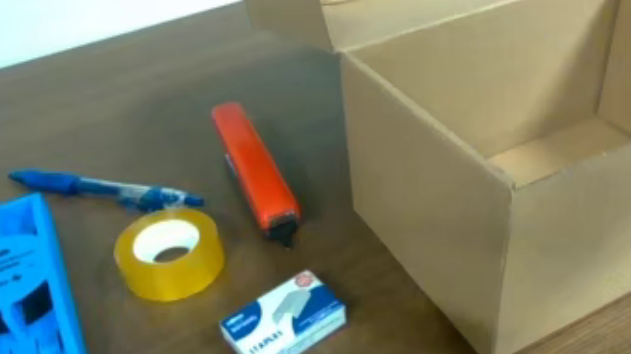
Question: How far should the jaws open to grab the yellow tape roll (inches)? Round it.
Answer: 2 in

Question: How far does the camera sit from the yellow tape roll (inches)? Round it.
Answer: 13 in

